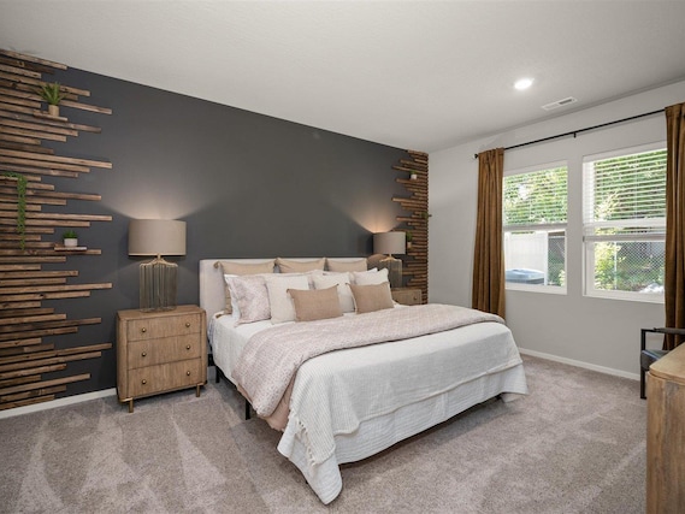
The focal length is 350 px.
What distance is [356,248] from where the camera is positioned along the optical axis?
4817 millimetres

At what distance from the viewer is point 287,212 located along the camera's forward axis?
418cm

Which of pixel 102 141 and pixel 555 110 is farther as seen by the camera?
pixel 555 110

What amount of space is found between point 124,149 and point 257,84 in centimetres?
133

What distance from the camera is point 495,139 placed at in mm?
4597

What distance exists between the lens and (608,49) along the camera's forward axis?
261 centimetres

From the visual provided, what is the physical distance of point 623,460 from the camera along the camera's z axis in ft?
6.81

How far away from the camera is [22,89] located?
2815 millimetres

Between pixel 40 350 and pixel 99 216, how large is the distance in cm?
116

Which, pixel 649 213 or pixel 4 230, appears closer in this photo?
pixel 4 230

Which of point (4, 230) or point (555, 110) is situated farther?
point (555, 110)

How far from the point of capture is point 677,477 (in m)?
0.99

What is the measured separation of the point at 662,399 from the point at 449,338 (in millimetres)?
1526

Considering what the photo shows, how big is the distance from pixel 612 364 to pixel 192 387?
4.11 metres

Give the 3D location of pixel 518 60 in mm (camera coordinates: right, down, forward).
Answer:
(1401, -1561, 2775)

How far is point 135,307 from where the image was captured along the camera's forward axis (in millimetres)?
3254

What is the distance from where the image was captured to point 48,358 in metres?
2.90

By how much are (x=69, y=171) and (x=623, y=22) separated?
426cm

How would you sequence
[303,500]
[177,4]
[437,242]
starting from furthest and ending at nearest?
1. [437,242]
2. [177,4]
3. [303,500]

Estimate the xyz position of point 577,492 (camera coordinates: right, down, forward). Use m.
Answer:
(1.23, 1.23, 1.82)

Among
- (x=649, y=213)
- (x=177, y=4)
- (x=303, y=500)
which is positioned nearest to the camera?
(x=303, y=500)

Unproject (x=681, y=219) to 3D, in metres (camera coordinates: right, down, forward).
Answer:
(2.95, -0.32, 2.99)

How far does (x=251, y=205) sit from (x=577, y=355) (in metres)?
3.95
